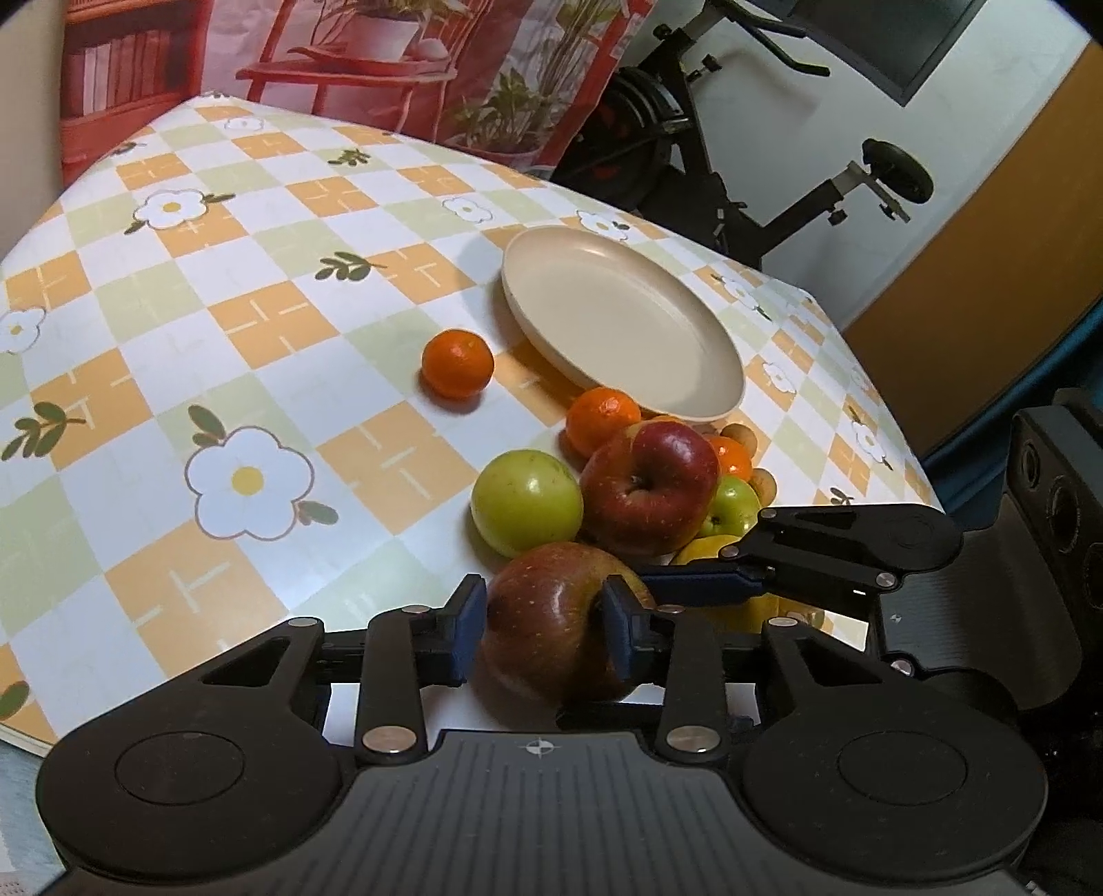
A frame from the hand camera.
If they were exactly equal in size, which would fill less of the frame: the red apple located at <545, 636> or the tangerine located at <457, 359>?
the tangerine

After turning the picture upside down, would the red apple end up nearer the top edge than the tangerine located at <457, 359>?
yes

After applying np.flipud to the image, which would appear lower, the tangerine located at <457, 359> or the red apple?
the tangerine

